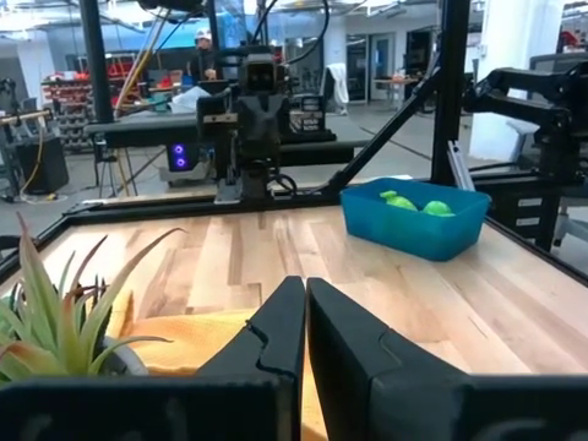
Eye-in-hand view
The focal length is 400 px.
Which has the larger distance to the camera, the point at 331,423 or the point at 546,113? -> The point at 546,113.
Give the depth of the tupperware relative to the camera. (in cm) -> 56.9 centimeters.
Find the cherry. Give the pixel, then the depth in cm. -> I can't answer that: there isn't a cherry in the photo.
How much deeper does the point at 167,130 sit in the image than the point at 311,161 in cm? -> 17.2 centimeters.
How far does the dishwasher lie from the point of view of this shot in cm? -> I don't see a dishwasher.
